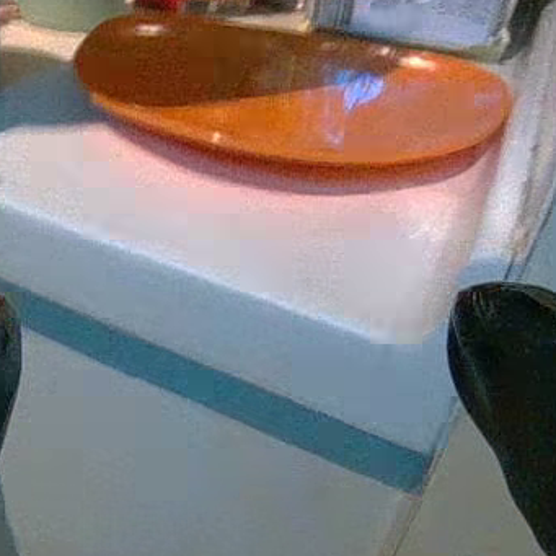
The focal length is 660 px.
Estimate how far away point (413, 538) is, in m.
0.208
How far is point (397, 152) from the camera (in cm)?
26.0
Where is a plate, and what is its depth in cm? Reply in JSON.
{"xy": [315, 98], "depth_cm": 34.8}
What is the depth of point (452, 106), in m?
0.320
